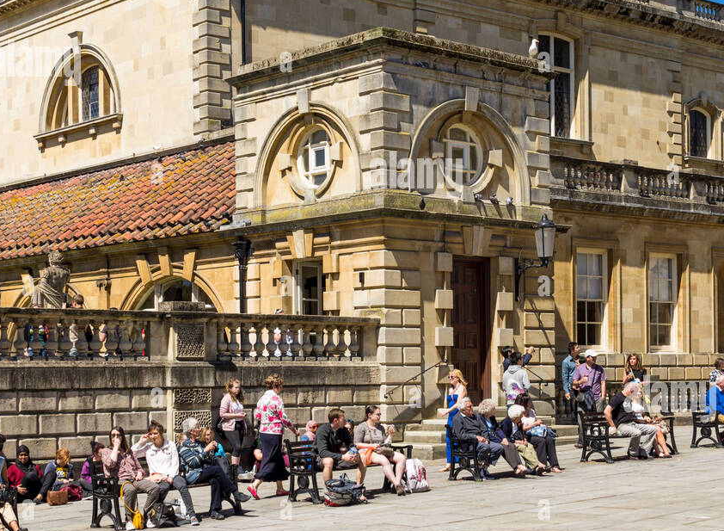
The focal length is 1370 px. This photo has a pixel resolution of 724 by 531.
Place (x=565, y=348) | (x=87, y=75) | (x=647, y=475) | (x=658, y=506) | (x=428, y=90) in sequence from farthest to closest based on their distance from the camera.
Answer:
(x=87, y=75) → (x=565, y=348) → (x=428, y=90) → (x=647, y=475) → (x=658, y=506)

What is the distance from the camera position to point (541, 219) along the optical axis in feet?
79.9

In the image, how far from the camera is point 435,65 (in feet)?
75.6

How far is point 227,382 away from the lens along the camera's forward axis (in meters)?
20.5

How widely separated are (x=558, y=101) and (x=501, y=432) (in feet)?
62.2

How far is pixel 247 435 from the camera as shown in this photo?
1953 cm

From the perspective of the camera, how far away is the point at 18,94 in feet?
125

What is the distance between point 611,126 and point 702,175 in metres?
7.13

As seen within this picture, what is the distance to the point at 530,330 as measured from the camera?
24.6 m

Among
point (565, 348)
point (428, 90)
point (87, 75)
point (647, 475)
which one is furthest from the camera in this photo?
point (87, 75)

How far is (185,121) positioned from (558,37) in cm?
1170

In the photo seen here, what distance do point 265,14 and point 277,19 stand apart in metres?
0.39

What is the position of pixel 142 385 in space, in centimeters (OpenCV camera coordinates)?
(-321, 174, 2019)

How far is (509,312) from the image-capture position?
24229mm

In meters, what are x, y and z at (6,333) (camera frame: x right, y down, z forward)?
(-5.10, 0.97, 19.88)

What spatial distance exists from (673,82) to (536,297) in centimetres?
1774

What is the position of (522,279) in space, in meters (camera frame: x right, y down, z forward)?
(2.86, 0.25, 24.32)

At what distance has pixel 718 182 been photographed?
3189 cm

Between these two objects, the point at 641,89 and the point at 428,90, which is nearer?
the point at 428,90

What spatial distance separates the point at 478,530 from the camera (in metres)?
14.2

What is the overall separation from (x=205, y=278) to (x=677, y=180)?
11.5 metres

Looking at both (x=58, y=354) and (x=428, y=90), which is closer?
(x=58, y=354)
